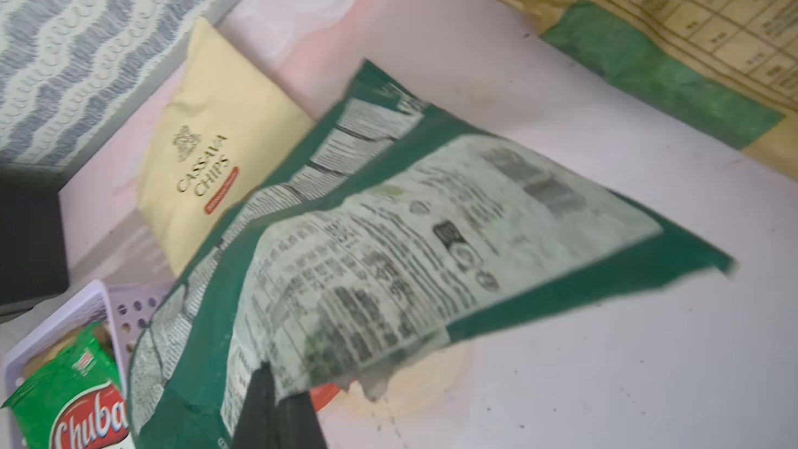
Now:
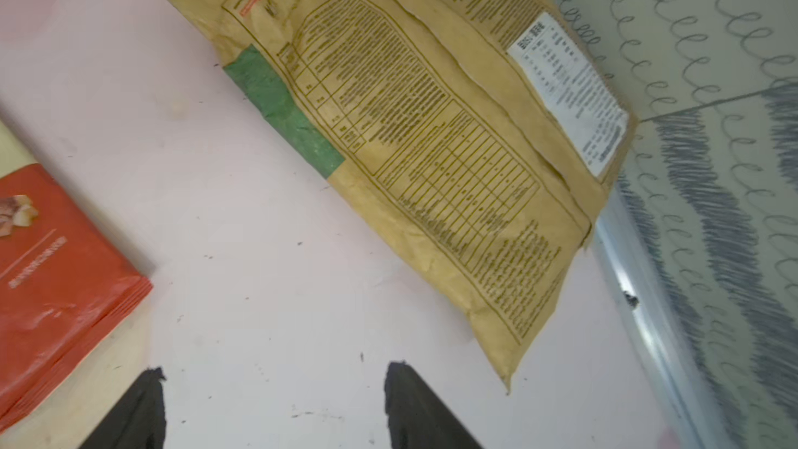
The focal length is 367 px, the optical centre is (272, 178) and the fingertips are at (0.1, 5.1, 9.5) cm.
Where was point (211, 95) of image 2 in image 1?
[523, 71]
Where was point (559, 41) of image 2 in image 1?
out of view
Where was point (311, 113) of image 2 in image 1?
[699, 61]
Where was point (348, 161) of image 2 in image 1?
[792, 118]
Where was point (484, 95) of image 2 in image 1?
out of view
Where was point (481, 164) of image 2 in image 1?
out of view
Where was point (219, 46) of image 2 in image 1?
[533, 12]
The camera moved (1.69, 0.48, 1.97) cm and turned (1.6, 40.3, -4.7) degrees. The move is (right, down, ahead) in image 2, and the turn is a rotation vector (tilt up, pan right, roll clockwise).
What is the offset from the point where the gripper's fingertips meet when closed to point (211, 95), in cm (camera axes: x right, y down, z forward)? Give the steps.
Same point in image 1: (523, 71)
Lens distortion: small
With the camera's turn undone = (523, 71) rotated by (-1.6, -40.3, 4.7) degrees = (239, 107)
Shift in x = 239 - 211 = 28 px
Pixels from centre = 239 - 272 = -33 px
Depth = (focal length * move right - pixels from centre * move ahead) / shift = (367 * 1.69 - (-33) * 1.97) / 28 = (620.23 - (-65.01)) / 28 = 685.24 / 28 = 24.5 cm
Right of the camera ≈ -4.1 cm
Down from the camera ≈ -5.2 cm
Offset = (right, down, depth) - fingertips = (-4.1, -5.2, 24.5) - (0.1, 5.1, 9.5) = (-4.2, -10.3, 15.0) cm
Between the fingers? no
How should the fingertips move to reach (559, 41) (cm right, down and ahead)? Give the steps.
Same point in image 1: out of view, so can't triangulate
Depth by eye ≈ 23.5 cm
Right of the camera ≈ 18.5 cm
Down from the camera ≈ -8.2 cm
Offset = (right, down, depth) - fingertips = (18.5, -8.2, 23.5) - (0.1, 5.1, 9.5) = (18.4, -13.3, 14.0) cm
Between the fingers? no
